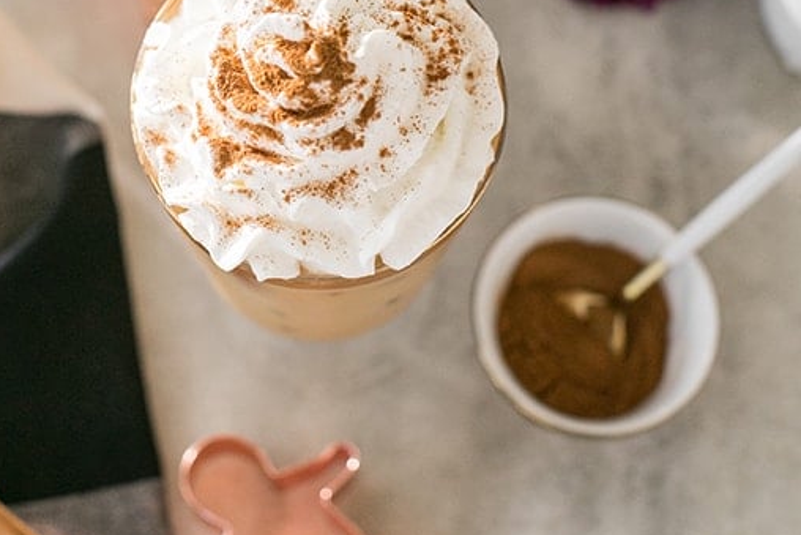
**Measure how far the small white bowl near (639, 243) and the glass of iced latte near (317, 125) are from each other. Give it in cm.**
around 14.2 cm

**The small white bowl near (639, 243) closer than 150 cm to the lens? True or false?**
true

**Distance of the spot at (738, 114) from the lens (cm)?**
around 72.4 cm

